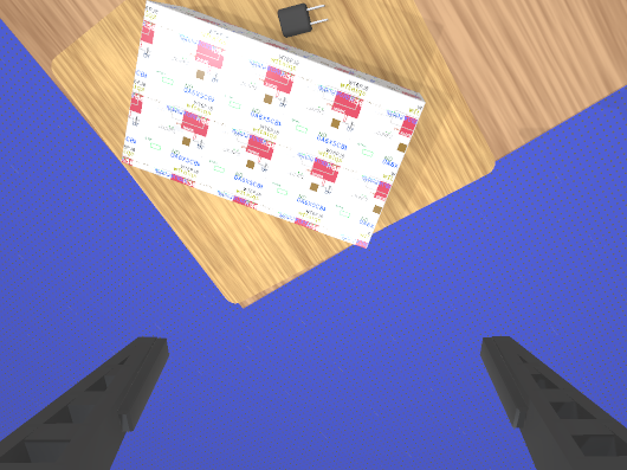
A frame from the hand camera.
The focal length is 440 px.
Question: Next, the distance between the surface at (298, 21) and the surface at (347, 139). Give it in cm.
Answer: 13 centimetres

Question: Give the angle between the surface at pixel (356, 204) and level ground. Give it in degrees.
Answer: 0 degrees

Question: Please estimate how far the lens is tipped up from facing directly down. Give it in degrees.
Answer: 25 degrees

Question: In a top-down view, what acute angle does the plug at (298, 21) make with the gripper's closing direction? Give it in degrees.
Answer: 14 degrees

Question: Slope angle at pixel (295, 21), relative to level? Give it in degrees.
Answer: 1 degree

